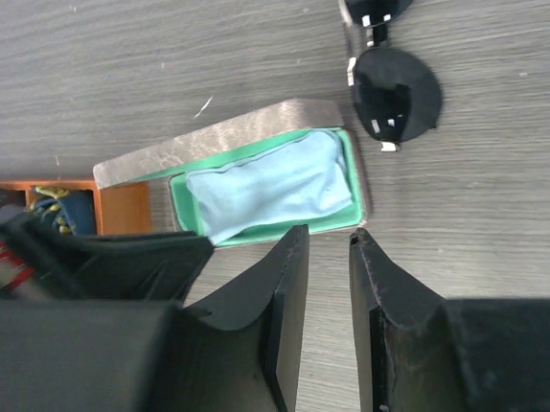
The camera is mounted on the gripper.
**Question:** How far ahead of the fingertips, along the approach axis, is the light blue cloth at <284, 186>?
A) 0.205 meters
B) 0.110 meters
**Answer:** B

**Question:** sideways move needed to align with the light blue cloth at <284, 186>?
A) 0.033 meters right
B) 0.033 meters left
**Answer:** B

